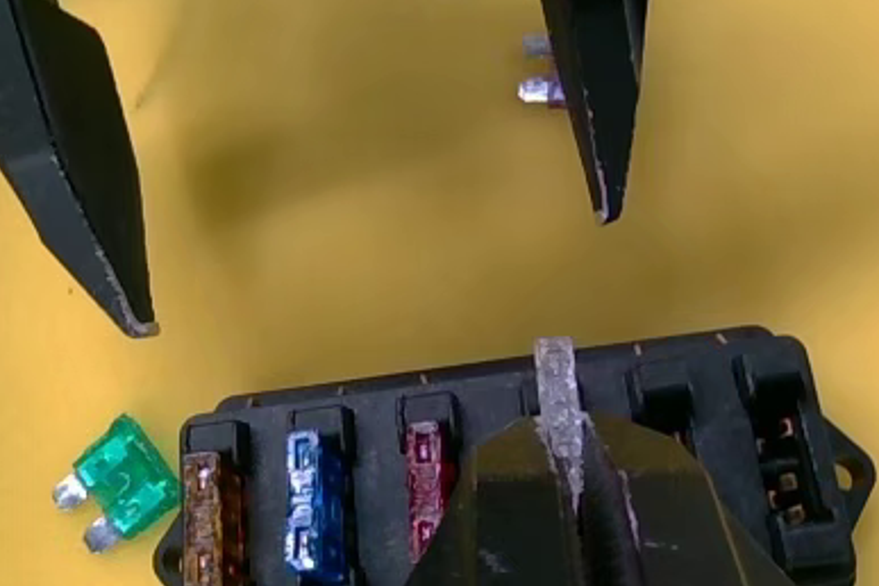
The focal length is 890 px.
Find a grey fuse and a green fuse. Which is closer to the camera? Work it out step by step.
Grey fuse: at (555, 414), depth ≈ 10.3 cm
Green fuse: at (119, 478), depth ≈ 14.5 cm
Comparison: 10.3 < 14.5
Closer to the camera: grey fuse
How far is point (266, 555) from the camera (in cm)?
11.8
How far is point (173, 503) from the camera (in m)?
0.145
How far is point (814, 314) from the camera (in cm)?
14.8
